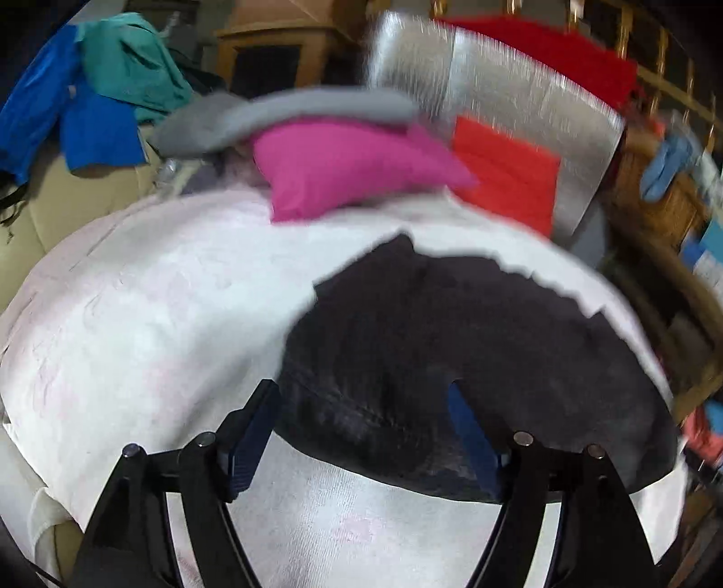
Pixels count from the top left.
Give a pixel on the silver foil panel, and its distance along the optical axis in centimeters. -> (x=533, y=104), 62.8 centimeters
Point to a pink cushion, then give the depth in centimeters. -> (x=343, y=167), 37.3 centimeters
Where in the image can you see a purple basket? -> No purple basket in view, so I can't say.
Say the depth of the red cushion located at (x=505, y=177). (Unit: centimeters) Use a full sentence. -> Relative to the camera, the red cushion located at (x=505, y=177) sits at a depth of 70.9 centimeters.
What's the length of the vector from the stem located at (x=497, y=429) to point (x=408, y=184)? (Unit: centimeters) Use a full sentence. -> I can't see the stem here.
